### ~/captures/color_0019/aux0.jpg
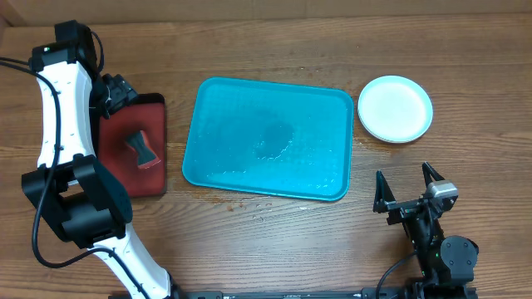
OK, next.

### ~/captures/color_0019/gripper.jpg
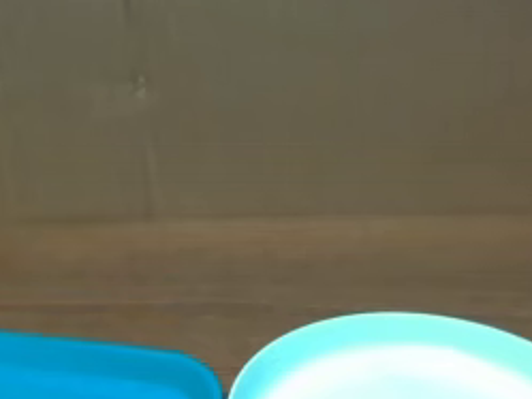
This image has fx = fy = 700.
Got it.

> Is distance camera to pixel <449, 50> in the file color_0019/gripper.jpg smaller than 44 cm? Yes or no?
No
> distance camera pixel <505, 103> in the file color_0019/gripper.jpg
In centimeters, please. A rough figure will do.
58 cm
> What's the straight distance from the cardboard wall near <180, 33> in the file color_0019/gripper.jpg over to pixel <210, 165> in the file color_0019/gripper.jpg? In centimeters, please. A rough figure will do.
12 cm
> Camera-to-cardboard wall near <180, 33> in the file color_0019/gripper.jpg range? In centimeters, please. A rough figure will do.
58 cm
